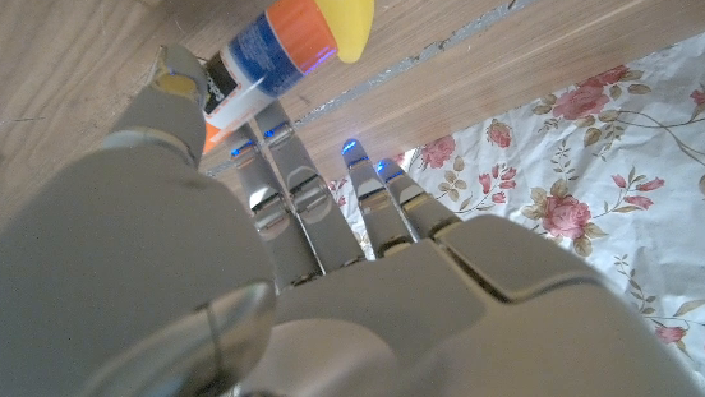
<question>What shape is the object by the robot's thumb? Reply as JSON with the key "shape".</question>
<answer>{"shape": "cylinder"}</answer>
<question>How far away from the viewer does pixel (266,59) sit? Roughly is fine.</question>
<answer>108 millimetres.</answer>
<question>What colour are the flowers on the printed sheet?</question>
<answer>Pink</answer>
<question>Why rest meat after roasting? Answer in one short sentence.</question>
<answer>Resting helps the meat keep its juices when it is cut.</answer>
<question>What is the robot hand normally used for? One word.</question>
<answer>Grasping</answer>
